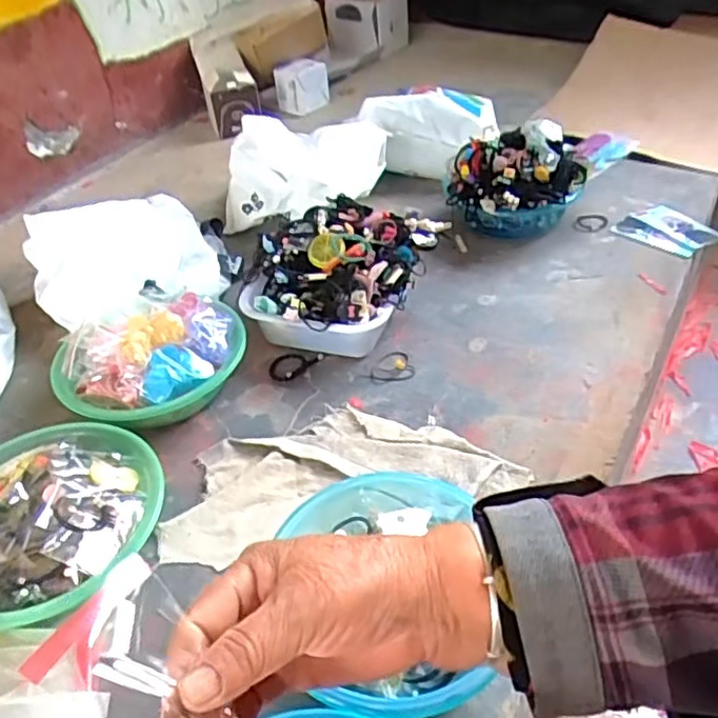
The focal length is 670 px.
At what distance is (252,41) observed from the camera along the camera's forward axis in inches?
64.34

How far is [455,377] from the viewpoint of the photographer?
89.2 centimetres

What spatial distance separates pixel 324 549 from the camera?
29.1 centimetres

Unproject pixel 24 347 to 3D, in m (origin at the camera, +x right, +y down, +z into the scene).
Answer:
(-0.501, -0.017, 1.011)

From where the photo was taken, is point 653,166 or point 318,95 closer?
point 653,166

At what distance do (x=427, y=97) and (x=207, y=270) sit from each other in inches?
21.16

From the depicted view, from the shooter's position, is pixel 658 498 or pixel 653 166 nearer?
pixel 658 498

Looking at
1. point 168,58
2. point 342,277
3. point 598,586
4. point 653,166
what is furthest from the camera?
point 168,58

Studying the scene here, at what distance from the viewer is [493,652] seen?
0.939 feet

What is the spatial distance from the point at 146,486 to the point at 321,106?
1.349m

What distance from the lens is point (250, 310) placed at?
92.3 centimetres

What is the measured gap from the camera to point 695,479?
0.303 m

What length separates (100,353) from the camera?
32.98 inches

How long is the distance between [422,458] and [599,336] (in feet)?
1.079

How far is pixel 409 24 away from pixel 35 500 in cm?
202.2

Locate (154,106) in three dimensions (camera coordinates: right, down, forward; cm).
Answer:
(-50.6, -62.3, 166.8)

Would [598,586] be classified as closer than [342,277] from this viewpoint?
Yes

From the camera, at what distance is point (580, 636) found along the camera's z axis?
0.279 meters

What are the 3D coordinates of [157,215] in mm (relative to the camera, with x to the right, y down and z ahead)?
(-338, -241, 1131)

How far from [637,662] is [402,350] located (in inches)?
26.62

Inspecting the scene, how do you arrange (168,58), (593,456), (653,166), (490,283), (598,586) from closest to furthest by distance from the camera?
1. (598,586)
2. (593,456)
3. (490,283)
4. (653,166)
5. (168,58)

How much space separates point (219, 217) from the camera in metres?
1.256

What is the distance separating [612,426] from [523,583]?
566 mm
